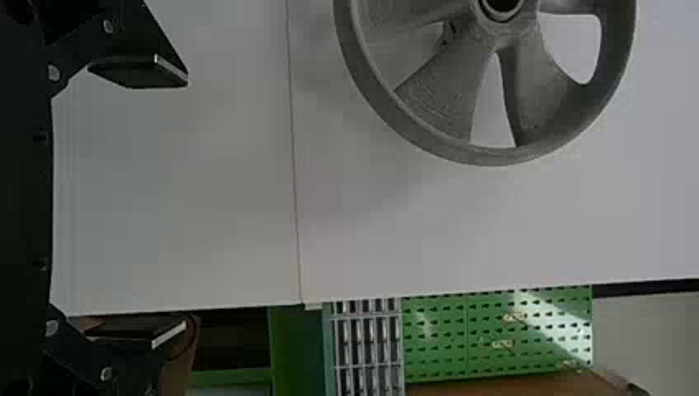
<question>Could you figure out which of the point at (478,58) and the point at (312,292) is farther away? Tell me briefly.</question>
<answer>The point at (312,292), I'd say.</answer>
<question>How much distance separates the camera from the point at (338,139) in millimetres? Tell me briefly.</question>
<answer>About 411 mm from the camera.</answer>
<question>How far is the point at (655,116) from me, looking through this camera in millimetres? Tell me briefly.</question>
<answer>Estimated at 431 mm.</answer>
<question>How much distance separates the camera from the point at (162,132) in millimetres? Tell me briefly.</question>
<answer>Roughly 401 mm from the viewpoint.</answer>
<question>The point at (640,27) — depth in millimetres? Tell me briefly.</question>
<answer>Depth: 426 mm.</answer>
